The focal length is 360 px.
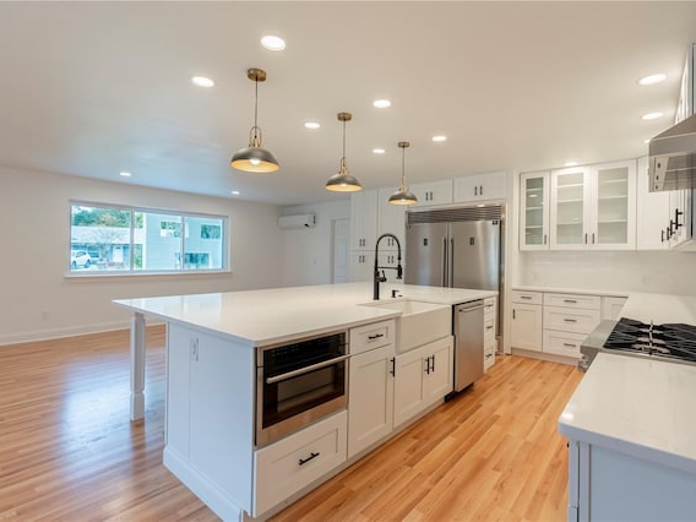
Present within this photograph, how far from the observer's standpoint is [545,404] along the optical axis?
10.0 feet

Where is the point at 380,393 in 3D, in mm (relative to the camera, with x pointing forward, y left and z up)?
(2298, -214, -854)

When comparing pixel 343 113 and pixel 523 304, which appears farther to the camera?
pixel 523 304

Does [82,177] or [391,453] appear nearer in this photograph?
[391,453]

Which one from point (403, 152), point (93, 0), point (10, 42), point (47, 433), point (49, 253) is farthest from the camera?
point (49, 253)

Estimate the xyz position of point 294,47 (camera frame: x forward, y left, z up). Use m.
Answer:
(2.00, 0.29, 1.18)

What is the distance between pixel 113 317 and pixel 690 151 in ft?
23.1

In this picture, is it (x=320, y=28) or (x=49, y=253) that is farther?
(x=49, y=253)

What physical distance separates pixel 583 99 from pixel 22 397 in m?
5.14

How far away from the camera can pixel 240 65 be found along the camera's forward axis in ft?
7.27

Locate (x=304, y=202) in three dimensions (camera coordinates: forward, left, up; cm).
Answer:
(796, 94, 128)

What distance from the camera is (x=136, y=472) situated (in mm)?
2161

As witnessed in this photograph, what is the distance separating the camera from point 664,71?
208cm

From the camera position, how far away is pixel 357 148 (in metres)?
3.80

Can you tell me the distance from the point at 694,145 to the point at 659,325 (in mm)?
1269

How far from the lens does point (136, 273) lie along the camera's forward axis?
627 centimetres

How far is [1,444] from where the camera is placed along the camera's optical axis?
248 cm

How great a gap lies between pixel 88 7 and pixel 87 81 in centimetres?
90

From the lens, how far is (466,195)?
4.95 meters

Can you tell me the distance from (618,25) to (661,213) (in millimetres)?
2979

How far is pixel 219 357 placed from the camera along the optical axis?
179cm

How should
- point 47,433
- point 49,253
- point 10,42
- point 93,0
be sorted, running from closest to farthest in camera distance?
point 93,0
point 10,42
point 47,433
point 49,253

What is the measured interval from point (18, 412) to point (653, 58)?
5007 millimetres
